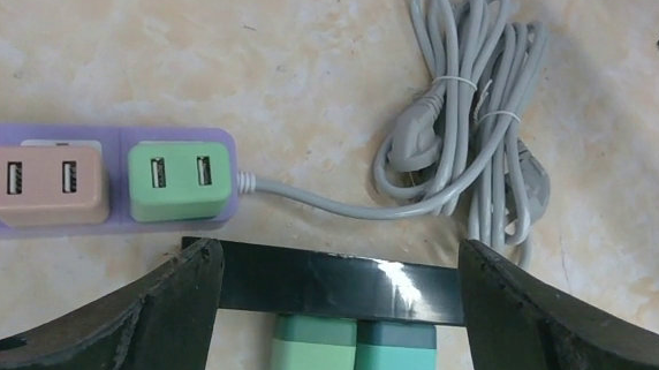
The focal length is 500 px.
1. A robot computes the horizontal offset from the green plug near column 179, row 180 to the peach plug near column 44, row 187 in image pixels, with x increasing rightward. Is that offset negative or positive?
negative
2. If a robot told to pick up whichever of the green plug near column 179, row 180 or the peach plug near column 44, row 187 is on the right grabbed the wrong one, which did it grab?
the peach plug
